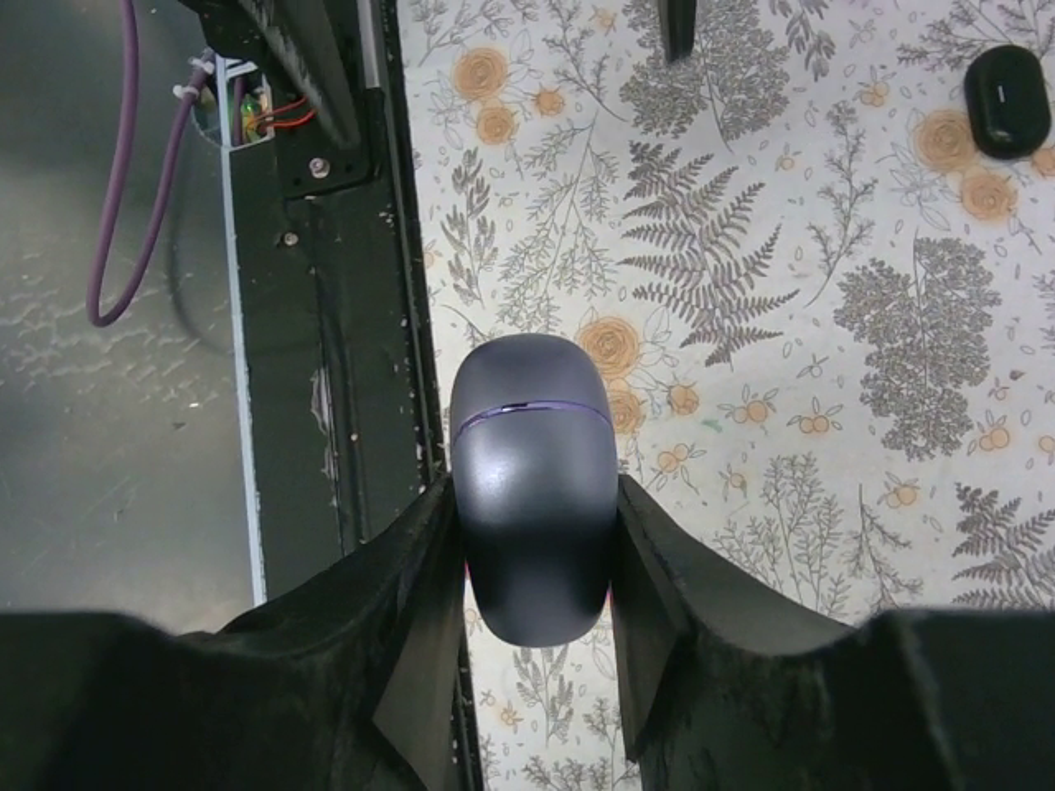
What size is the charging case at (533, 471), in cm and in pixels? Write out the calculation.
Physical size ~ 5.4 cm
Edge pixels: (529, 334), (540, 646)
Size in pixels = sqrt((540 - 529)**2 + (646 - 334)**2) = 312 px
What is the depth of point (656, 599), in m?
0.087
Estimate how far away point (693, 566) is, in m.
0.093
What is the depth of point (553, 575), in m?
0.114
